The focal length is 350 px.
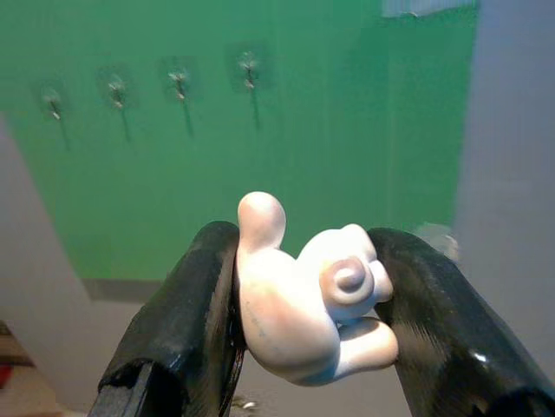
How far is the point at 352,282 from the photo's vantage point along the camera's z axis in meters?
0.071

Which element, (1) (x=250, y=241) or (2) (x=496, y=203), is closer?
(1) (x=250, y=241)

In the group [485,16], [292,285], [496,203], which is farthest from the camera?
[496,203]

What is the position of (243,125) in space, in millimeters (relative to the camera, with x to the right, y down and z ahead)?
(-44, -101, 424)

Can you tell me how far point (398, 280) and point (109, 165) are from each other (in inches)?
19.33

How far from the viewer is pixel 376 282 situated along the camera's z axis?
78 mm

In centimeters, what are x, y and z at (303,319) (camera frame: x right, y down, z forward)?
(0.5, 2.1, 6.7)

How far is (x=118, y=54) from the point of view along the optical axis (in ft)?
1.343

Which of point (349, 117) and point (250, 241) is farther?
point (349, 117)

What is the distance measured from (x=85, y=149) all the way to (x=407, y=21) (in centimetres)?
42.9

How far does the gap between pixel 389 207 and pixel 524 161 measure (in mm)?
157

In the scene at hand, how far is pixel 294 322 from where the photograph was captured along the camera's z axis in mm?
67

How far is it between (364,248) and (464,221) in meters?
0.424

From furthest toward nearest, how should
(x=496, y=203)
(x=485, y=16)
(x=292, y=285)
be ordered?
(x=496, y=203) > (x=485, y=16) > (x=292, y=285)

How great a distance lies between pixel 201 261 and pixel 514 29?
40.9cm

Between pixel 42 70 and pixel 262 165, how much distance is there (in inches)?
11.74

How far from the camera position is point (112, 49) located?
40.9cm

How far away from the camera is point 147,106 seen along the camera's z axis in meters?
0.434

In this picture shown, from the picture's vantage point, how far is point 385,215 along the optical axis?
1.480ft

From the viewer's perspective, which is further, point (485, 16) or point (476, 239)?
point (476, 239)

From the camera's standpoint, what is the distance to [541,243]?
17.50 inches

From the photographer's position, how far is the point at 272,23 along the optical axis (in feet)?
1.202

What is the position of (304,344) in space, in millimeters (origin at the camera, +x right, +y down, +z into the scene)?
(5, 26, 68)
